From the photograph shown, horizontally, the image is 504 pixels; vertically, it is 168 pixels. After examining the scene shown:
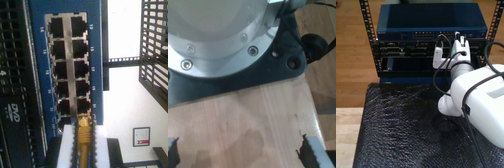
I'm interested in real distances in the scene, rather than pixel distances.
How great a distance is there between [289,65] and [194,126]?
99 mm

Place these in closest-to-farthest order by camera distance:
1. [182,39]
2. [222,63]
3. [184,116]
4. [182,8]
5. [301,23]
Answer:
1. [182,8]
2. [182,39]
3. [222,63]
4. [184,116]
5. [301,23]

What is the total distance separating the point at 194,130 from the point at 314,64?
94.2cm

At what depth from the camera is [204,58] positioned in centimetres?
13.3

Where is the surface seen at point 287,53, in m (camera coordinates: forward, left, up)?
(0.195, -0.032, 0.028)

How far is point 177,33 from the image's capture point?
0.318 ft

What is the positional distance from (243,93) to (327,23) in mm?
1038

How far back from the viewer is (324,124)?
1.000 meters

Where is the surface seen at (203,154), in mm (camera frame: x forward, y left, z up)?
(177, 40, -59)

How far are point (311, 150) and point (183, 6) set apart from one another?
91 millimetres

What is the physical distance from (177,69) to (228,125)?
0.063 meters

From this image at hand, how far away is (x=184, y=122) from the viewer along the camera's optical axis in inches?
7.04

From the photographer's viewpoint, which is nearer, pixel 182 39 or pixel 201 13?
pixel 201 13

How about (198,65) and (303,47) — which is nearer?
(198,65)

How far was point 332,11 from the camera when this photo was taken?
1113 millimetres

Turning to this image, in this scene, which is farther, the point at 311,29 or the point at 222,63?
the point at 311,29

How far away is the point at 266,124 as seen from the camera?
0.188m

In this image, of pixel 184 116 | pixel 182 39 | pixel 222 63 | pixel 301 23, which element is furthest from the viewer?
pixel 301 23

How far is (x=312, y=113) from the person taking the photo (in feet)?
0.638

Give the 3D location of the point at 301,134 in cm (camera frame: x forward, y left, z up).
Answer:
(19.0, -4.4, -4.5)

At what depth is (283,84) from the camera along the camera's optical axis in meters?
0.195

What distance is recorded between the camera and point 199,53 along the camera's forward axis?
4.82 inches
